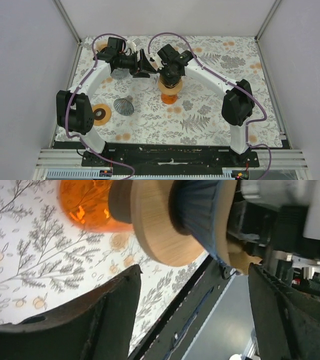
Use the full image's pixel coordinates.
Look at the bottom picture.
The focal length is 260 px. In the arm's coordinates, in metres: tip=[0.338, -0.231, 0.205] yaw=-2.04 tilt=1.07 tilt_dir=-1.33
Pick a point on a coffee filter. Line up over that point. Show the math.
Coffee filter: at (232, 188)
Going straight down, the gripper lands at: (36, 226)
Error right in the image ≈ 0.038 m
Error up in the image ≈ 0.044 m
Image right, in the arm's axes = (cos(yaw), sin(yaw)) = (cos(-2.04), sin(-2.04)) = (-0.452, -0.892)
Image up, in the arm's axes = (-sin(yaw), cos(yaw)) = (0.892, -0.452)
Move = error right × image right + error up × image up = 0.038 × (-0.452, -0.892) + 0.044 × (0.892, -0.452) = (0.022, -0.054) m
New position = tip + move = (0.338, -0.231) + (0.022, -0.054) = (0.360, -0.285) m
Length of the move = √(0.022² + (-0.054)²) = 0.058 m
Lined up before the move (within 0.02 m)? 0.058 ≥ 0.02, so no
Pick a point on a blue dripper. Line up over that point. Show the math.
Blue dripper: at (203, 204)
Going straight down, the gripper lands at: (36, 226)
Error right in the image ≈ 0.038 m
Error up in the image ≈ 0.032 m
Image right, in the arm's axes = (cos(yaw), sin(yaw)) = (cos(-2.04), sin(-2.04)) = (-0.452, -0.892)
Image up, in the arm's axes = (-sin(yaw), cos(yaw)) = (0.892, -0.452)
Move = error right × image right + error up × image up = 0.038 × (-0.452, -0.892) + 0.032 × (0.892, -0.452) = (0.011, -0.048) m
New position = tip + move = (0.338, -0.231) + (0.011, -0.048) = (0.349, -0.279) m
Length of the move = √(0.011² + (-0.048)²) = 0.049 m
Lined up before the move (within 0.02 m)? 0.049 ≥ 0.02, so no
